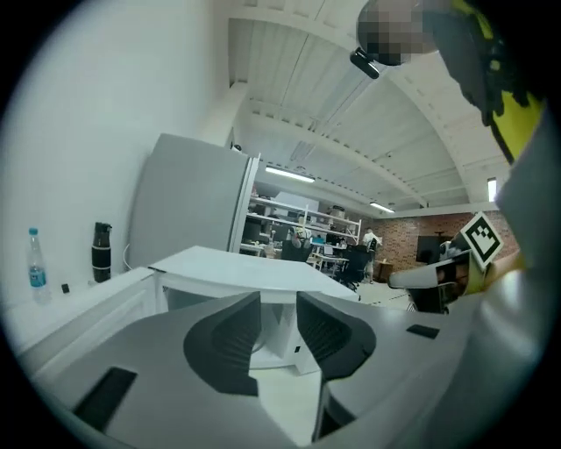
Operator: Tell me the distance between the grey panel at (x=189, y=202) and the spot at (x=353, y=174). Tell me briefly.
Robot: I get 3.46m.
Operator: In terms of distance from the camera, does the spot at (x=173, y=260) exceed the spot at (x=353, y=174)? Write 1 for yes and 0 for no.
Robot: 0
Operator: How much distance separates the camera from the grey panel at (x=189, y=202)? Tell me briefly.
Robot: It's roughly 0.53m from the lens.
Operator: Depth estimate for the spot at (x=291, y=147), please. Tell me briefly.
Robot: Depth: 2.52m.
Operator: Tell me the distance from the viewpoint to the spot at (x=375, y=281). Tell me briefly.
Robot: I'd estimate 3.71m.
Operator: Find the depth of the spot at (x=220, y=259). Tell me briefly.
Robot: Roughly 0.36m from the viewpoint.
Operator: Report the depth value at the spot at (x=392, y=177). Tell me briefly.
Robot: It's 2.39m away.
